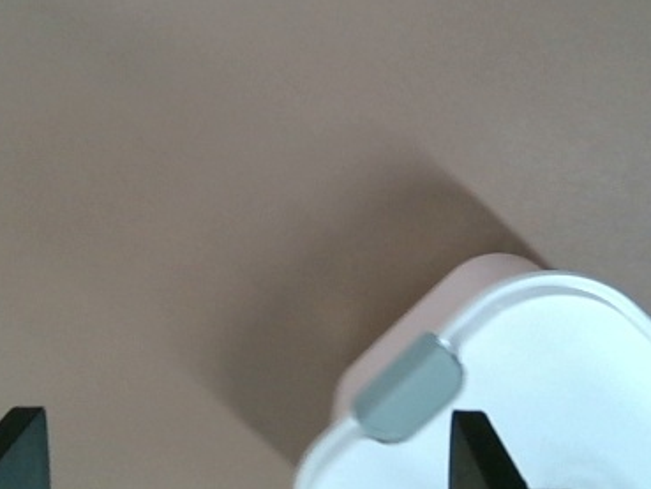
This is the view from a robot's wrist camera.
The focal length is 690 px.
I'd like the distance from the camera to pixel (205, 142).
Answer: Maybe 51 centimetres.
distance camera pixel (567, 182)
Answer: Maybe 51 centimetres.
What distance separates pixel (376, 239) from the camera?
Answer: About 53 centimetres.
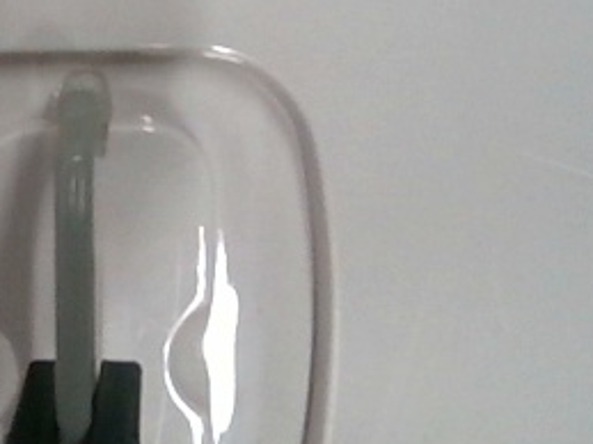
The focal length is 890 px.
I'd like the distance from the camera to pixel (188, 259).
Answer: Maybe 18 centimetres.
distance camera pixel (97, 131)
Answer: Maybe 16 centimetres.
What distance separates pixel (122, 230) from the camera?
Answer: About 17 centimetres.
